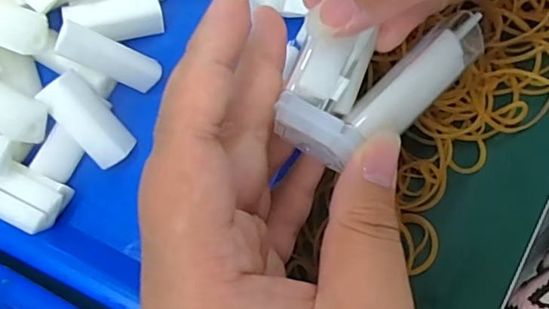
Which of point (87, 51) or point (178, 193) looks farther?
point (87, 51)

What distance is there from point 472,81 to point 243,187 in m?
0.142

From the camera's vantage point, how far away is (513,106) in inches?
9.70

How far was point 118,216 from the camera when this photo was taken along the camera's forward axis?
24.5 cm

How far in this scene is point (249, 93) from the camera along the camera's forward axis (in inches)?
6.49

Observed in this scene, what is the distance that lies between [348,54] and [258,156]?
43 mm

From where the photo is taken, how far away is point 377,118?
0.529 feet

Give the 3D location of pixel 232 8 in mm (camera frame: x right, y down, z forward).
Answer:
(-12, -40, 141)

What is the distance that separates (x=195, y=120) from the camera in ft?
0.435

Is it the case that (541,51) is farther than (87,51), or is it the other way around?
(541,51)

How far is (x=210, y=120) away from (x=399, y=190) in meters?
0.136

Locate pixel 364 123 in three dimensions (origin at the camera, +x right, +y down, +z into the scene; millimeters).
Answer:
(28, -10, 161)

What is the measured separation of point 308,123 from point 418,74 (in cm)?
4.0

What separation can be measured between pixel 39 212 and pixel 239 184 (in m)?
0.108

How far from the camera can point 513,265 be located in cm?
24.8

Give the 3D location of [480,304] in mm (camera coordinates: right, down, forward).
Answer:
(98, 72, 244)

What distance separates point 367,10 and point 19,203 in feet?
0.544

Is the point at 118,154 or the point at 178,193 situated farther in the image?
the point at 118,154

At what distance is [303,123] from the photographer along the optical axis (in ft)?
0.529

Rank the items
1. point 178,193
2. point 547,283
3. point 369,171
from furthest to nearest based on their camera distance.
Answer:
1. point 547,283
2. point 369,171
3. point 178,193

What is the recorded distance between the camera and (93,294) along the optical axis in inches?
8.38

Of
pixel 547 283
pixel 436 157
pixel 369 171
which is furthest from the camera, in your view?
pixel 436 157

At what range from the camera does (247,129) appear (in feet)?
0.537
